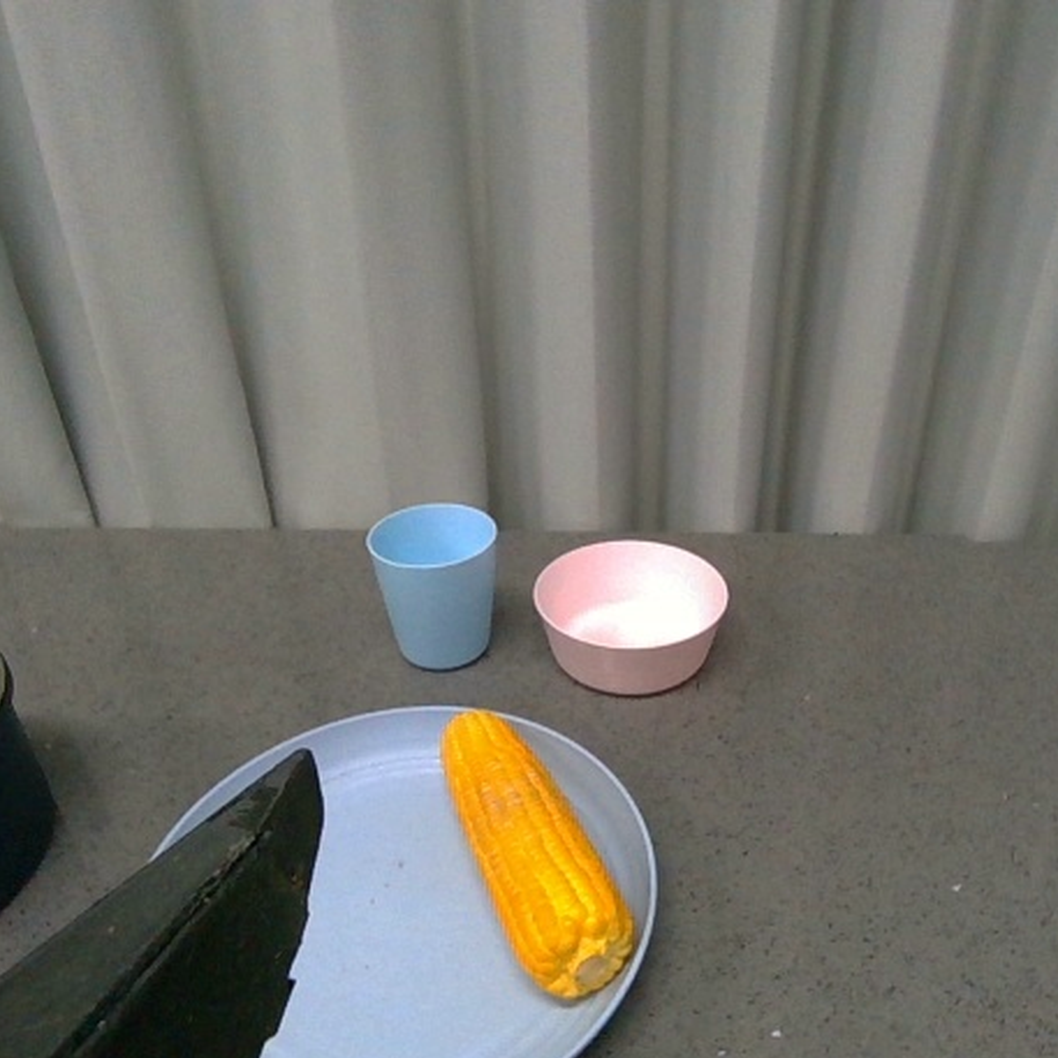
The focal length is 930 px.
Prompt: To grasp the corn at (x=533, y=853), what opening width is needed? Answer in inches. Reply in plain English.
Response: I'd put it at 1.9 in.

